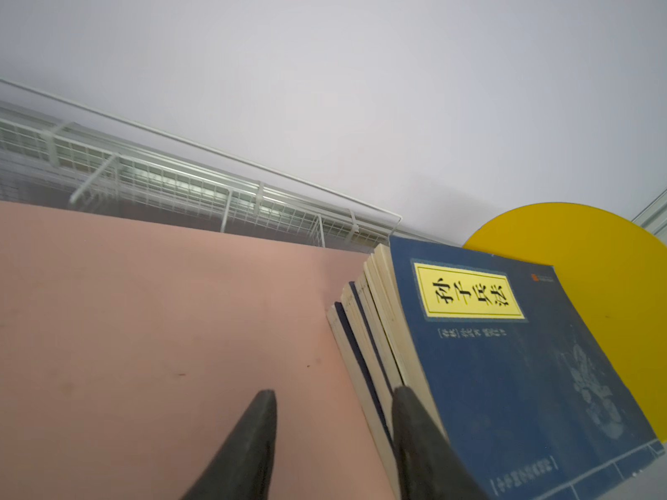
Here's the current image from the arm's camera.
Input: How much do the fingers need to go left or right to get in line with the yellow label @ (x=459, y=292)? Tell me briefly.
Output: 82 millimetres right to line up with the yellow label @ (x=459, y=292).
Input: Would the hand remain short of the yellow label @ (x=459, y=292) following a 200 millimetres forward move along its axis? Return a boolean.
Output: False
Input: How much more forward travel do the fingers need to be level with the navy book @ (x=545, y=424)? Tell me briefly.
Output: 28 millimetres or so.
Input: how far left or right do the fingers have to go to be in line with the navy book @ (x=545, y=424)
Tell me briefly.
Output: Approximately 113 millimetres right.
